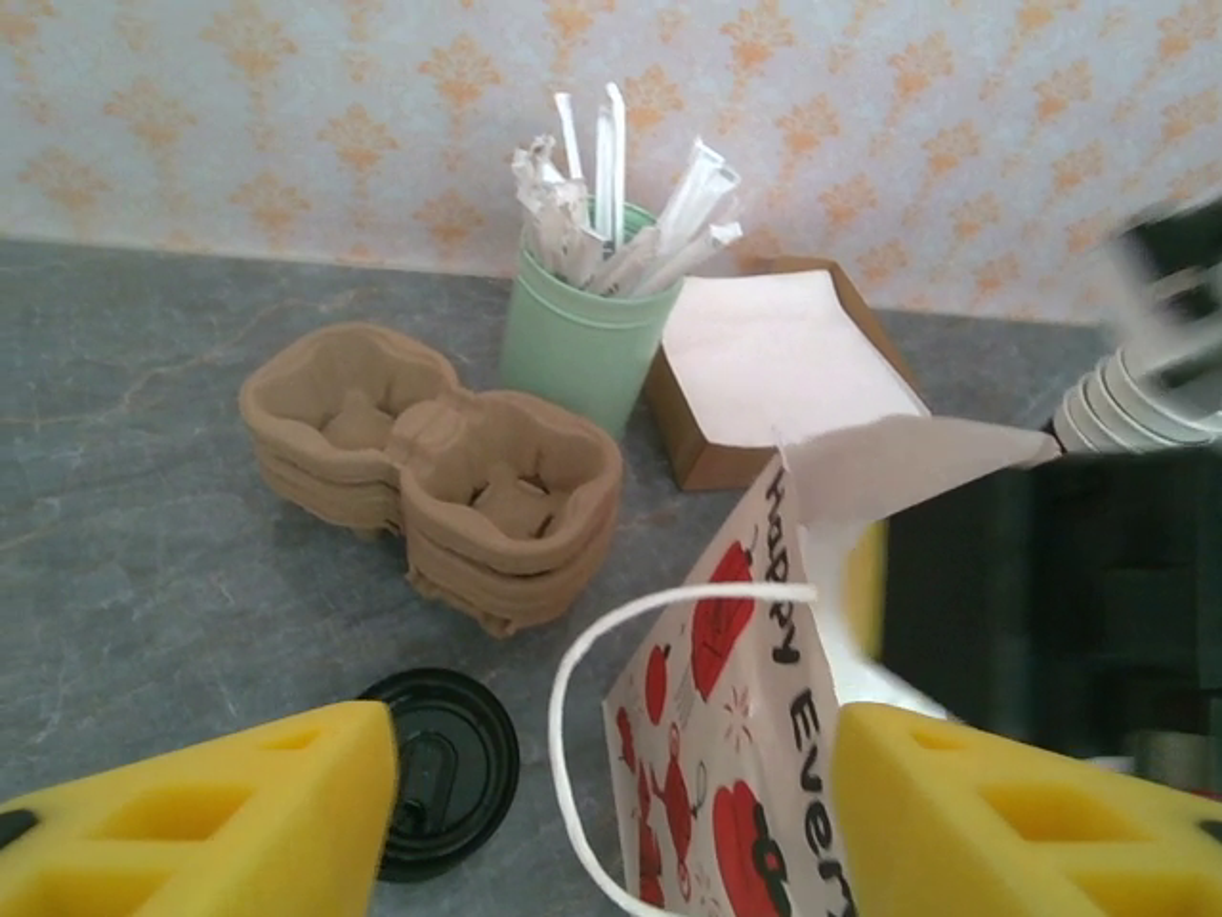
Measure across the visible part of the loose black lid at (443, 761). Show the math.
Physical size ≈ 8.9 cm
Edges: (432, 668), (455, 863)
Size in the image = √((455 - 432)² + (863 - 668)²) = 196 px
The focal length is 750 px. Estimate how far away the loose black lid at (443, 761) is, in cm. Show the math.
Distance from the camera = focal length · physical size / size in the image = 750 · 8.9 / 196 = 34.1 cm
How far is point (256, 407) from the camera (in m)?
0.406
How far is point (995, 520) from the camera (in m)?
0.159
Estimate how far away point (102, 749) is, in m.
0.374
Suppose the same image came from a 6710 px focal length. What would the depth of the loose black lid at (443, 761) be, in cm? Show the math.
Distance from the camera = focal length · physical size / size in the image = 6710 · 8.9 / 196 = 304.7 cm
